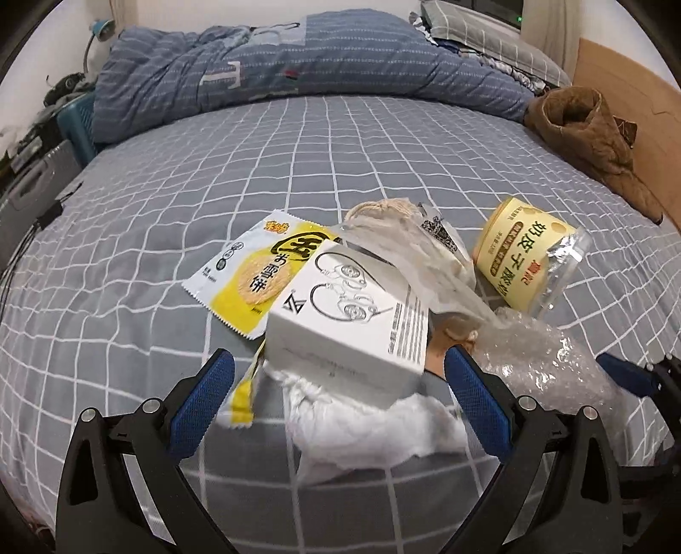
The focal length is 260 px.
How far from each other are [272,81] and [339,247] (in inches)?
26.69

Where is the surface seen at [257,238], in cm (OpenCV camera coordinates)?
(-6.2, -3.2, 19.4)

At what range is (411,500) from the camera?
0.09 metres

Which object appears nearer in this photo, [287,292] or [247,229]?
[287,292]

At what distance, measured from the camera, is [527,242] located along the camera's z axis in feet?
0.42

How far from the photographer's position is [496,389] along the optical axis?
72 millimetres

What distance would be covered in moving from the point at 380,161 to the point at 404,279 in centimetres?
23.4

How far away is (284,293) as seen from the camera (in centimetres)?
11.2

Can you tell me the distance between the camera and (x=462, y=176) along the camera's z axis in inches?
11.75

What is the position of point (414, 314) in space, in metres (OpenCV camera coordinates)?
(0.036, 0.016, 0.121)

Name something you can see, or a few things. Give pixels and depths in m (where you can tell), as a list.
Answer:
- yellow snack wrapper (251, 277): 0.165 m
- rumpled blue duvet (298, 68): 0.522 m
- white box (349, 324): 0.109 m
- brown garment (592, 141)
- clear plastic bag (409, 252)
- yellow tub (524, 260): 0.129 m

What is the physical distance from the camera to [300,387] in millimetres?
121

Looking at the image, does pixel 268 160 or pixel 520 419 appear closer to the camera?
pixel 520 419

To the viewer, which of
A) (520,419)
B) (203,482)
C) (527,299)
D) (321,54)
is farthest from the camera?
(321,54)

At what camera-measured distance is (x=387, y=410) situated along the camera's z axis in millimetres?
118

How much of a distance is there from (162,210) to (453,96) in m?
0.80

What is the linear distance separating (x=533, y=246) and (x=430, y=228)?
6.7 centimetres

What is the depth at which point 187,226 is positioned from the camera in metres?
0.22
